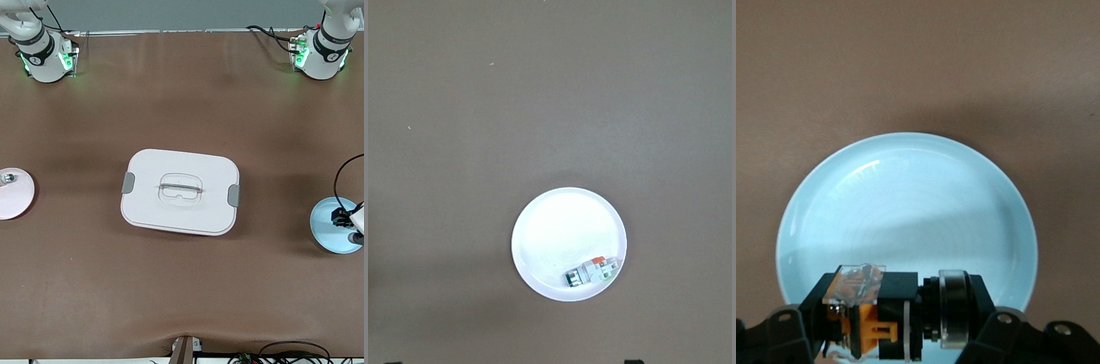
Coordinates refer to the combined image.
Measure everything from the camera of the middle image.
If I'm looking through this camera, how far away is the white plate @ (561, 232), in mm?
That's 608 mm.
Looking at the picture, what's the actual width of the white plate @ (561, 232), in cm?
About 18.6 cm.
